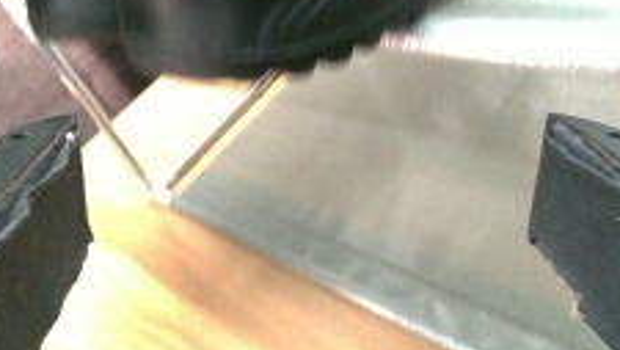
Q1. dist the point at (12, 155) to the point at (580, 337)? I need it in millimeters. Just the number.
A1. 275

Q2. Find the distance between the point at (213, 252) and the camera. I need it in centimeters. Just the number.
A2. 42.7

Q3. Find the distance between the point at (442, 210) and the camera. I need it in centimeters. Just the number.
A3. 36.8

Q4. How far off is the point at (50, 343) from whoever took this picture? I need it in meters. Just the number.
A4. 0.431

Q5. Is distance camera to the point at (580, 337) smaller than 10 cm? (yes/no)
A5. no

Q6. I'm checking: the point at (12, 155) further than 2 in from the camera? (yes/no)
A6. yes

